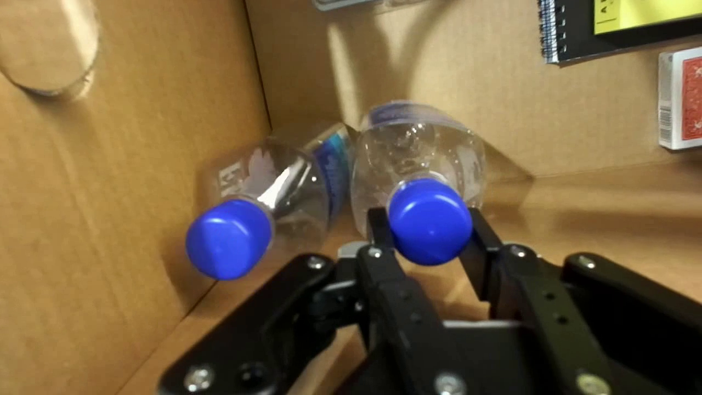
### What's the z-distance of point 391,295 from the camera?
9.8 centimetres.

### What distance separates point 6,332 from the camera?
10.6 centimetres.

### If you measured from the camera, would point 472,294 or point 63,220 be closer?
Point 63,220.

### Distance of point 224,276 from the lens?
15.8 centimetres.

